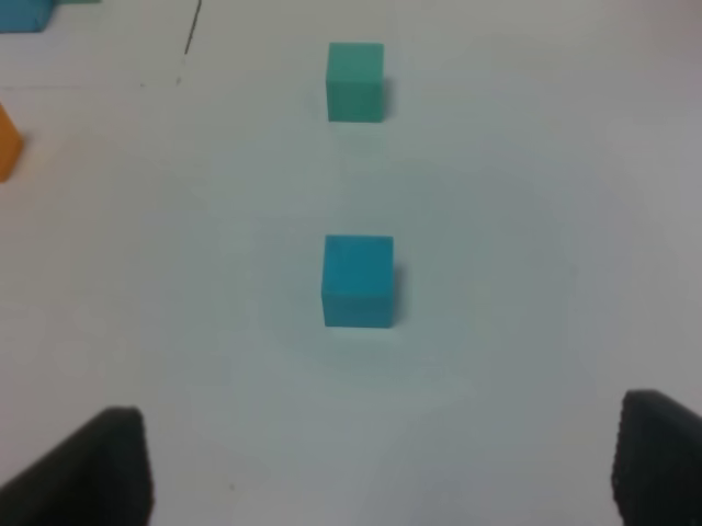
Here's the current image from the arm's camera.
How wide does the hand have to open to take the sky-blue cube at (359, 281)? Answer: 0.040 meters
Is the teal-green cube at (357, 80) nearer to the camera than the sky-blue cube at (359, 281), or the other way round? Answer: The sky-blue cube
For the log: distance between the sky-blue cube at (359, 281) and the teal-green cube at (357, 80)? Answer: 0.172 meters
